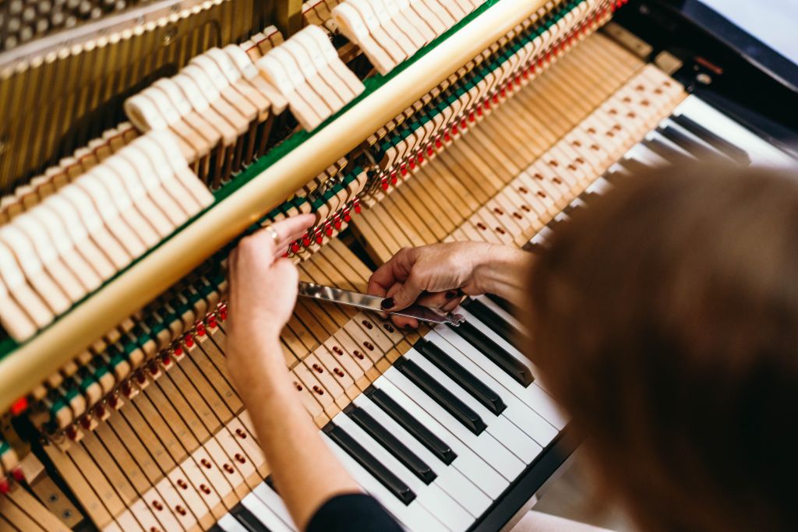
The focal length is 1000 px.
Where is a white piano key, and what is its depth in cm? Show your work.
Pixel: (458, 429)
Opposite edges: (386, 371), (517, 472)
Size in pixels = √((517 − 386)² + (472 − 371)²) = 165 px
Actual size ≈ 14.5 cm
Distance = focal length × actual size ÷ size in pixels = 1000 × 14.5 ÷ 165 = 87.9 cm
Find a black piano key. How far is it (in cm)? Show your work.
Pixel: (369, 463)
Opposite edges: (326, 424), (412, 500)
Size in pixels = √((412 − 326)² + (500 − 424)²) = 115 px
Actual size ≈ 9.7 cm
Distance = focal length × actual size ÷ size in pixels = 1000 × 9.7 ÷ 115 = 84.3 cm
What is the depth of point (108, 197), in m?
0.676
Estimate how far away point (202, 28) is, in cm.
74.4
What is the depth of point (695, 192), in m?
0.585
